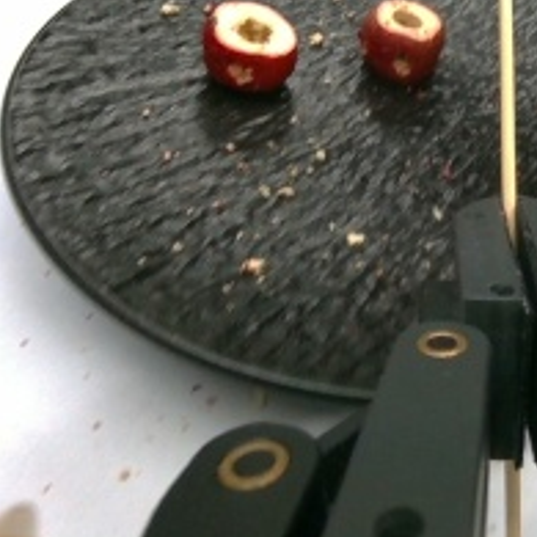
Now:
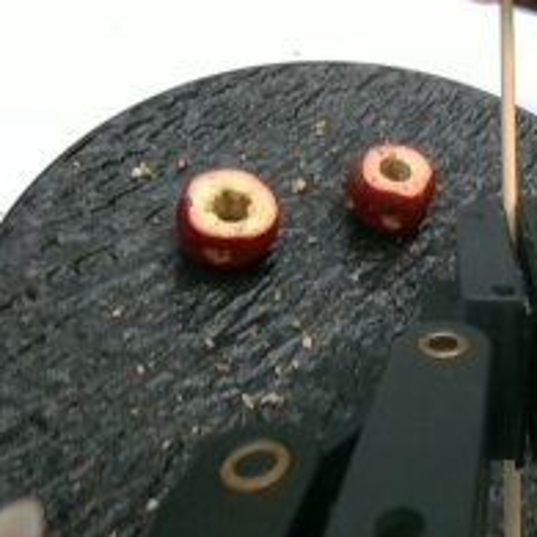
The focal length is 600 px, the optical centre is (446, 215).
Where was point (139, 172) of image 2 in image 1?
[168, 9]
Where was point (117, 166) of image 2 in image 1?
[147, 2]
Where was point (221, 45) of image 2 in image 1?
out of view
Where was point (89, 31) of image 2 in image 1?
out of view
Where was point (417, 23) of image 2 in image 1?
out of view
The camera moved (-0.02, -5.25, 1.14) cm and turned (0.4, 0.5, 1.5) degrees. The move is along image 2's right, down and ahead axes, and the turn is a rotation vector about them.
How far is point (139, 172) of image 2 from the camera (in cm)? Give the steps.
Match in image 1: (168, 9)
Lens distortion: small
With the camera's turn undone = (168, 9) rotated by (-0.4, -0.5, -1.5) degrees = (157, 20)
Disparity in y = 20 − 172 = -152 px
Pixels from centre = 20 − 215 = -195 px
Depth = (focal length × move down − pixels from centre × move ahead) ÷ disparity = (600 × (-5.25) − (-195) × 1.14) ÷ (-152) = (-3150 − (-222.3)) ÷ (-152) = -2927.7 ÷ (-152) = 19.3 cm
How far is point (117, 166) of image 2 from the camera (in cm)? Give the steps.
Match in image 1: (147, 2)
Lens distortion: small
With the camera's turn undone = (147, 2) rotated by (-0.4, -0.5, -1.5) degrees = (136, 14)
Disparity in y = 14 − 166 = -152 px
Pixels from centre = 14 − 215 = -201 px
Depth = (focal length × move down − pixels from centre × move ahead) ÷ disparity = (600 × (-5.25) − (-201) × 1.14) ÷ (-152) = (-3150 − (-229.14)) ÷ (-152) = -2920.86 ÷ (-152) = 19.2 cm
